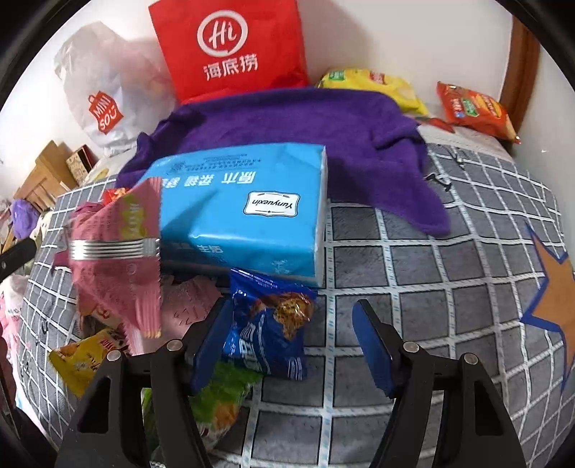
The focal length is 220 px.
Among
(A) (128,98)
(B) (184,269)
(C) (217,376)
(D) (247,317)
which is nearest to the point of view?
(C) (217,376)

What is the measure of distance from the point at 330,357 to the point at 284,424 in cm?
5.0

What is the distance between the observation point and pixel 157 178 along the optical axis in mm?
94

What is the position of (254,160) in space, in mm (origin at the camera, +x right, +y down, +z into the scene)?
(-23, -53, 132)

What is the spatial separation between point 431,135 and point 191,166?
0.305m

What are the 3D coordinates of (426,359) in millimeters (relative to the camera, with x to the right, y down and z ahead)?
(50, 42, 63)

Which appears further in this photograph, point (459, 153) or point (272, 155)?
point (459, 153)

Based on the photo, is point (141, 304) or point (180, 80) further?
point (180, 80)

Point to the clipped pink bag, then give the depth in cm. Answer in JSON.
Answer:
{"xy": [119, 259], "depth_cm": 8.4}

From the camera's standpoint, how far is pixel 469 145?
23.1 cm

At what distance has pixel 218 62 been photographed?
250 mm

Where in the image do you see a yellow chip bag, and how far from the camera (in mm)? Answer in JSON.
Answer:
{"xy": [374, 86], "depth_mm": 269}

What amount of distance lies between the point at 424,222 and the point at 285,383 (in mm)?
155

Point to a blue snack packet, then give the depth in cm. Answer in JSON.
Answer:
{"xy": [270, 331], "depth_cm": 11.3}

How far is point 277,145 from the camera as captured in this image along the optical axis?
0.462ft

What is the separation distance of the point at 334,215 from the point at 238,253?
3.68 inches

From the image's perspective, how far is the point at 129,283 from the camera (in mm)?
89

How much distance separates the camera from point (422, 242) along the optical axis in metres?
0.152

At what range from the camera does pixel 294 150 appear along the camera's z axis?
0.136 meters

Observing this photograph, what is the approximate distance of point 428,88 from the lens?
308 mm
